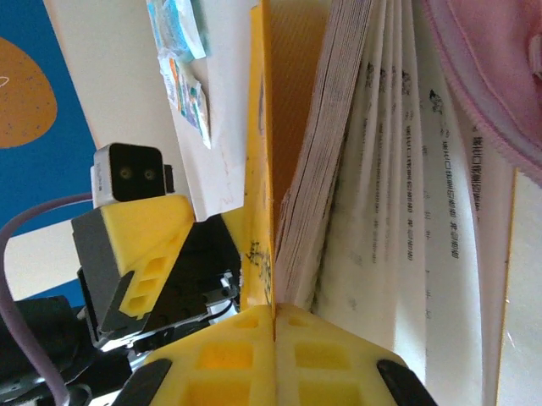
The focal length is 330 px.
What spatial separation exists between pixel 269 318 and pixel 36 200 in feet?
2.003

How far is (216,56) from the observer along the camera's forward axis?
13.27 inches

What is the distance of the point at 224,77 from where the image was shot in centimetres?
33.6

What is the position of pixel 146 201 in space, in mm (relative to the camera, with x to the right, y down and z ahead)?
(-55, -1, 148)

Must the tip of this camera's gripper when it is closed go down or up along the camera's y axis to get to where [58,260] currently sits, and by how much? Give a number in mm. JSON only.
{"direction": "down", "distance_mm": 73}

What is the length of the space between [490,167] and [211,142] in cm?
35.2

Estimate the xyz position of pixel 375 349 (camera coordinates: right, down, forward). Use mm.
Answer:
(22, 30, 67)

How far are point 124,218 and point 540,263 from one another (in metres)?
0.176

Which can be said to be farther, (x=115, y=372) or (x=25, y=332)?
(x=115, y=372)

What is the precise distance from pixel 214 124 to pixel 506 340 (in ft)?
1.129

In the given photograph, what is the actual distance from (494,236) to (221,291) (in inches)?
6.72

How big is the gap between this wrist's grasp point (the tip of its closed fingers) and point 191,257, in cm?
15.3

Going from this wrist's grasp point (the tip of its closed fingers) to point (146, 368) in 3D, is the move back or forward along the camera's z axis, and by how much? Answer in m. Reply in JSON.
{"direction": "back", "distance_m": 0.033}

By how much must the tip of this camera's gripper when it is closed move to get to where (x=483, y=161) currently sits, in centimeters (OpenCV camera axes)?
(8.5, -5.1, 3.9)

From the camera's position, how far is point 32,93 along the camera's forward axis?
49.6 centimetres

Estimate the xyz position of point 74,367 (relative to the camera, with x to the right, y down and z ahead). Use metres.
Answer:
(-0.136, 0.115, 0.230)

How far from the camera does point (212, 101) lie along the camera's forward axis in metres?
0.386

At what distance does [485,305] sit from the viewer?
156 millimetres

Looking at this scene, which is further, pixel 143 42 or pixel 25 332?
pixel 143 42

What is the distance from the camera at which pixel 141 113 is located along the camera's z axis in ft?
1.915

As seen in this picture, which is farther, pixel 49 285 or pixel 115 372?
pixel 49 285

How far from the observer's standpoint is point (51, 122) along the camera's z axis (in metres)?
0.521

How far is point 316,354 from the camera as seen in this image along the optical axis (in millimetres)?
72

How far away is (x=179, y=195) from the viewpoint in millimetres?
152

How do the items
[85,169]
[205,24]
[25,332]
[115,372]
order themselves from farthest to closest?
[85,169] → [205,24] → [115,372] → [25,332]

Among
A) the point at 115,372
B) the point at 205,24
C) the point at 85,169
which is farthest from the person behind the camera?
the point at 85,169

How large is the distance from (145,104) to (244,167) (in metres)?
0.315
